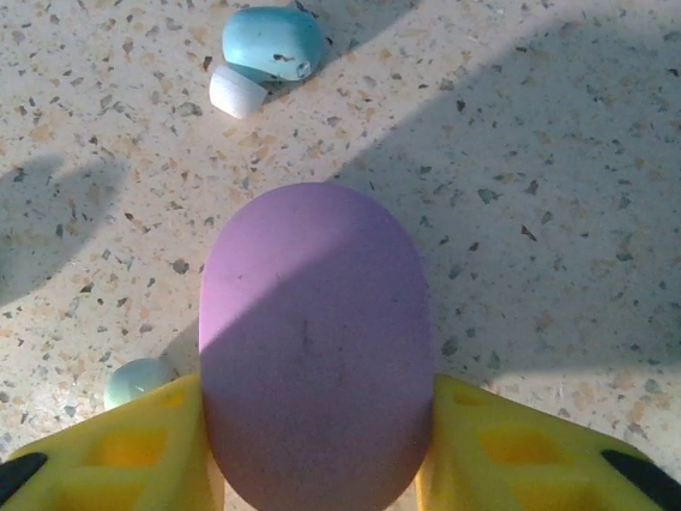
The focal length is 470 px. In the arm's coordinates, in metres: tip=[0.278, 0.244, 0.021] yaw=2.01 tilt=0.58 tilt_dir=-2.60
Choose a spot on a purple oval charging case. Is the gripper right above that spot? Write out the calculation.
Purple oval charging case: pixel (314, 334)
Going straight down, the gripper lands at: (320, 403)
Gap right in the image ~ 0.000 m
Gap up in the image ~ 0.016 m
Image right, in the arm's axes = (cos(yaw), sin(yaw)) = (cos(2.01), sin(2.01)) = (-0.425, 0.905)
Image up, in the arm's axes = (-sin(yaw), cos(yaw)) = (-0.905, -0.425)
Move = gap right * image right + gap up * image up = 0.000 * (-0.425, 0.905) + 0.016 * (-0.905, -0.425) = (-0.014, -0.007) m
Goal = tip + move = (0.278, 0.244) + (-0.014, -0.007) = (0.264, 0.237) m
Length of the move = sqrt((-0.014)**2 + (-0.007)**2) = 0.016 m
Lined up (within 0.02 m)? 0.016 < 0.02, so yes
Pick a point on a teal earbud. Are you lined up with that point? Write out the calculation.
Teal earbud: pixel (270, 47)
Going straight down, the gripper lands at: (320, 403)
Gap right in the image ~ -0.009 m
Gap up in the image ~ 0.072 m
Image right, in the arm's axes = (cos(yaw), sin(yaw)) = (cos(2.01), sin(2.01)) = (-0.425, 0.905)
Image up, in the arm's axes = (-sin(yaw), cos(yaw)) = (-0.905, -0.425)
Move = gap right * image right + gap up * image up = -0.009 * (-0.425, 0.905) + 0.072 * (-0.905, -0.425) = (-0.061, -0.039) m
Goal = tip + move = (0.278, 0.244) + (-0.061, -0.039) = (0.217, 0.205) m
Length of the move = sqrt((-0.061)**2 + (-0.039)**2) = 0.072 m
Lined up (within 0.02 m)? 0.072 >= 0.02, so no
